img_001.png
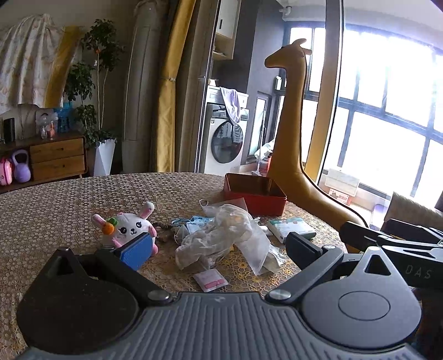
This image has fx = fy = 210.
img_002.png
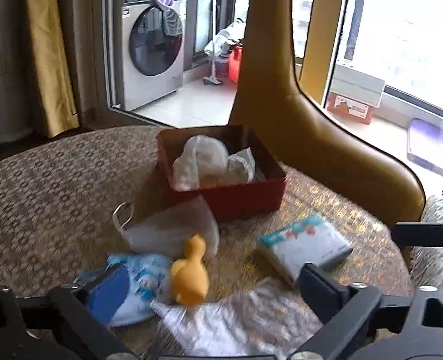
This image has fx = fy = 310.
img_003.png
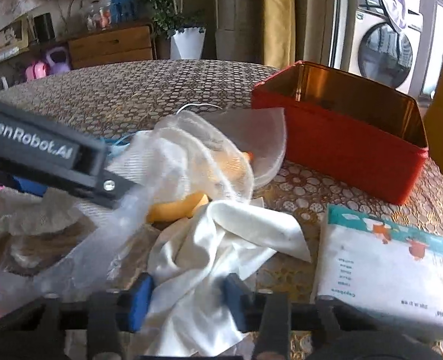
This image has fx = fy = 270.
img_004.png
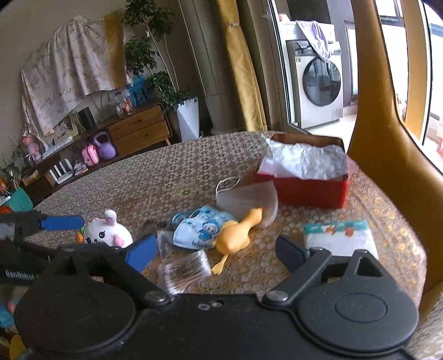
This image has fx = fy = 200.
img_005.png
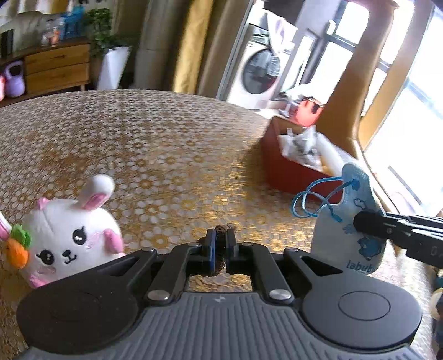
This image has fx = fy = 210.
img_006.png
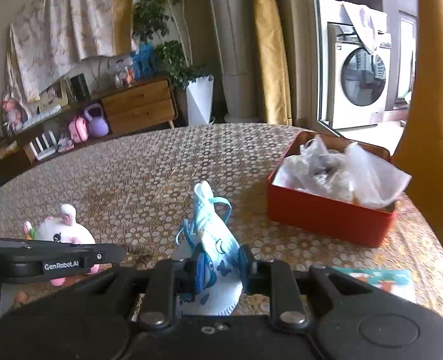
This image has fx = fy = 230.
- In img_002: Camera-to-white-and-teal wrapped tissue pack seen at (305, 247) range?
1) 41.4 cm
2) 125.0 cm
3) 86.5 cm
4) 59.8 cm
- 1
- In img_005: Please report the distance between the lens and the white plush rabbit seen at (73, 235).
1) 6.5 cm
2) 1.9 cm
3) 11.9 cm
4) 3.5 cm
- 3
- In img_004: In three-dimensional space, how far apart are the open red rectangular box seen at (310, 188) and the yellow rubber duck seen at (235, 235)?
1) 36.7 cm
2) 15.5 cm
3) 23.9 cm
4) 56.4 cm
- 2
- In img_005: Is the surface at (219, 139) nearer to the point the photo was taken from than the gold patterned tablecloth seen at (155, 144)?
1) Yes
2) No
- 2
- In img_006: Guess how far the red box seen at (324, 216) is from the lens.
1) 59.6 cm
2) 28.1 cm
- 2
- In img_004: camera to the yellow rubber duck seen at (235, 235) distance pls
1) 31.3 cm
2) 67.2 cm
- 1
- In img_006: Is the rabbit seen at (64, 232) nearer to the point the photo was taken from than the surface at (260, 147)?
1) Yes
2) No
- 1
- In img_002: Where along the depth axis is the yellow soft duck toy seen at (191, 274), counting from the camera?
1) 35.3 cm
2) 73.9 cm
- 1
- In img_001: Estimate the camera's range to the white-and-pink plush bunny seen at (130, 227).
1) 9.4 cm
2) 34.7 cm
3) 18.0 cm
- 2
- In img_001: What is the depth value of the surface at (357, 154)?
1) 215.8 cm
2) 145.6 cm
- 1
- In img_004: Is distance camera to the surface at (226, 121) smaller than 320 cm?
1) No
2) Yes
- 2
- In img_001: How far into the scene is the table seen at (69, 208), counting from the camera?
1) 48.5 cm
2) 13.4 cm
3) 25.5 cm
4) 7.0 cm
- 1
